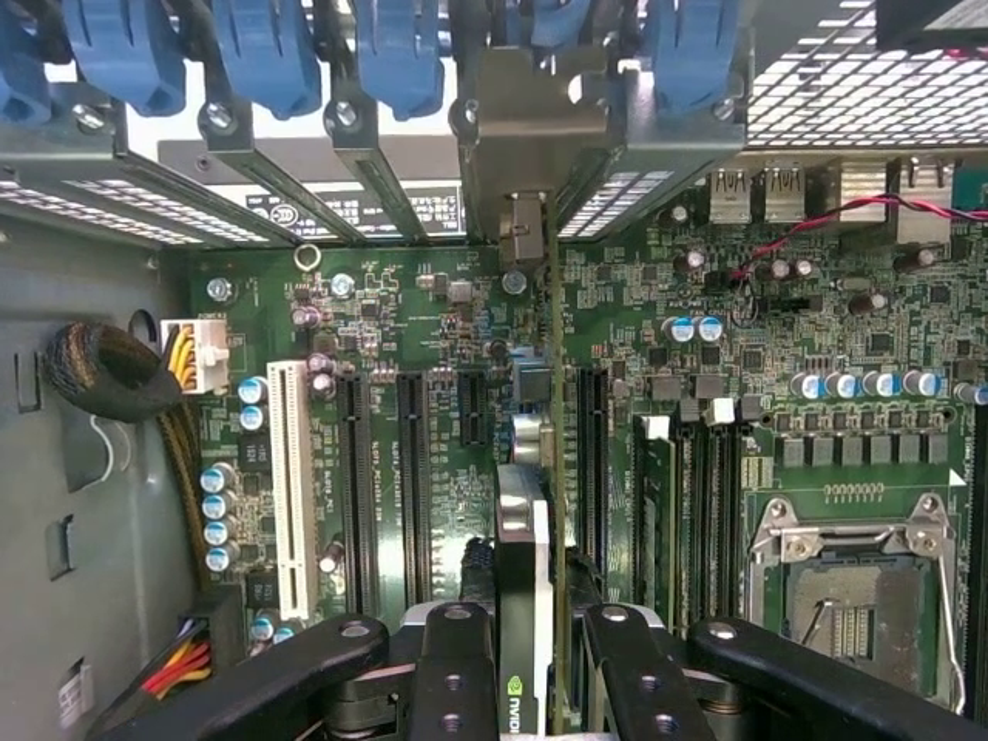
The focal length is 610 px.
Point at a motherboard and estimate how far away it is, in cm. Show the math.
Location: (766, 431)
Edges: (203, 419), (973, 466)
Size in the image = sqrt((973 - 203)^2 + (466 - 419)^2) = 771 px
Physical size ≈ 27.4 cm
Depth = focal length * physical size / size in the image = 610 * 27.4 / 771 = 21.7 cm
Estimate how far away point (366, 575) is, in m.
0.21
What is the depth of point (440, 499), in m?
0.21
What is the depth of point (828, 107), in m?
0.14
